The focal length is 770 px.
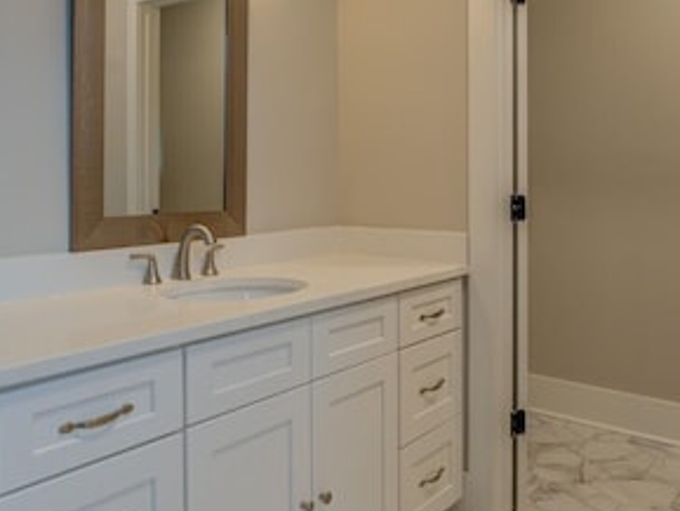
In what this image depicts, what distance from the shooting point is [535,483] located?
2905 mm

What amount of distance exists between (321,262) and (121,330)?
1179 millimetres

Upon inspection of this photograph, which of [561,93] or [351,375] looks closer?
[351,375]

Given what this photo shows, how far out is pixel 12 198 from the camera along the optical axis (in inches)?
69.7

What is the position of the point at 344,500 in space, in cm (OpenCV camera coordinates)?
(1, 62, 193)

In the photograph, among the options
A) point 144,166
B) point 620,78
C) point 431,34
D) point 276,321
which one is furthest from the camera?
point 620,78

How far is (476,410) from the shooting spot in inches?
97.4

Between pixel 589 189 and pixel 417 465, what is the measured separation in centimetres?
189

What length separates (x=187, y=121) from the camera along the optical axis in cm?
218

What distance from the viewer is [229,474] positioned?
1.57 metres

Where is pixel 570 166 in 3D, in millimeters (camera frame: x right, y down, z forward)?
(1078, -414, 3668)

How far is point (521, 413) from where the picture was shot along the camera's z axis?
255 centimetres

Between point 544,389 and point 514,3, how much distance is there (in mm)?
2004

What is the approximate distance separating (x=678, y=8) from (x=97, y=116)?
2.51m

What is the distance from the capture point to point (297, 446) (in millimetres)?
1764

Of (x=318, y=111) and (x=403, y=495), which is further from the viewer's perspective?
(x=318, y=111)

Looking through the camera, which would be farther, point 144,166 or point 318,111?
point 318,111

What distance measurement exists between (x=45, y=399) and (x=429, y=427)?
1325mm

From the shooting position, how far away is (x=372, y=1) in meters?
2.68

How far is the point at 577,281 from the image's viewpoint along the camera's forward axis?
3661 millimetres

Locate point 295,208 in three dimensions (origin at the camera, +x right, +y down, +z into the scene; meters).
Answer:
(-0.15, -0.16, 2.62)

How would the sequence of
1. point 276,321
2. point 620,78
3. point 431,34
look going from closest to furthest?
point 276,321
point 431,34
point 620,78

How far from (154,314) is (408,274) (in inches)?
33.5
